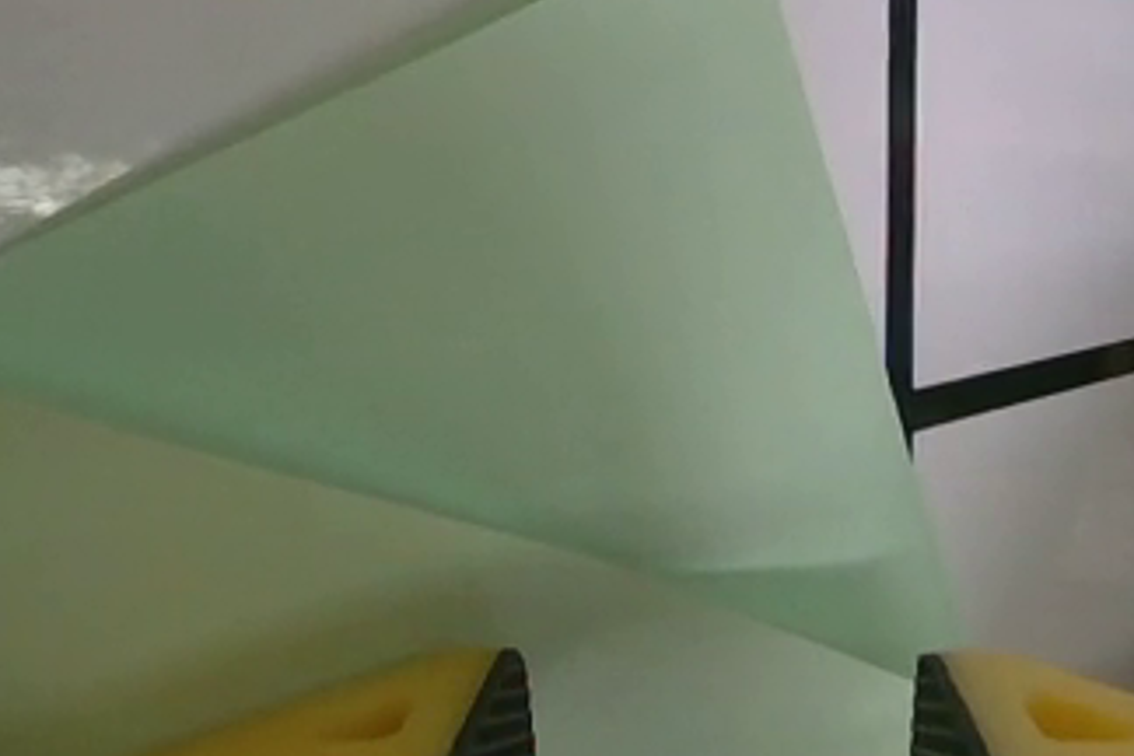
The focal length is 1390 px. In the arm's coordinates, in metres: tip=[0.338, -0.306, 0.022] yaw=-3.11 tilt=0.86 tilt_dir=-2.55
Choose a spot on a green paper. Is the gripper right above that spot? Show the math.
Green paper: at (523, 285)
Where the gripper would land: (587, 656)
Gap right in the picture: about -0.006 m
Gap up in the picture: about 0.028 m
Picture right, in the arm's axes = (cos(yaw), sin(yaw)) = (cos(-3.11), sin(-3.11)) = (-1.000, -0.032)
Picture up, in the arm's axes = (-sin(yaw), cos(yaw)) = (0.032, -1.000)
Move = gap right * picture right + gap up * picture up = -0.006 * (-1.000, -0.032) + 0.028 * (0.032, -1.000) = (0.007, -0.028) m
Target = tip + move = (0.338, -0.306) + (0.007, -0.028) = (0.345, -0.334) m
Length of the move = sqrt(0.007^2 + (-0.028)^2) = 0.029 m
Lined up (within 0.02 m)? 0.029 >= 0.02, so no
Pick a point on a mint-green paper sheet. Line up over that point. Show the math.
Mint-green paper sheet: at (64, 593)
Where the gripper would land: (587, 656)
Gap right in the picture: about -0.038 m
Gap up in the picture: about 0.013 m
Picture right, in the arm's axes = (cos(yaw), sin(yaw)) = (cos(-3.11), sin(-3.11)) = (-1.000, -0.032)
Picture up, in the arm's axes = (-sin(yaw), cos(yaw)) = (0.032, -1.000)
Move = gap right * picture right + gap up * picture up = -0.038 * (-1.000, -0.032) + 0.013 * (0.032, -1.000) = (0.038, -0.012) m
Target = tip + move = (0.338, -0.306) + (0.038, -0.012) = (0.376, -0.318) m
Length of the move = sqrt(0.038^2 + (-0.012)^2) = 0.040 m
Lined up already (within 0.02 m)? 0.040 >= 0.02, so no
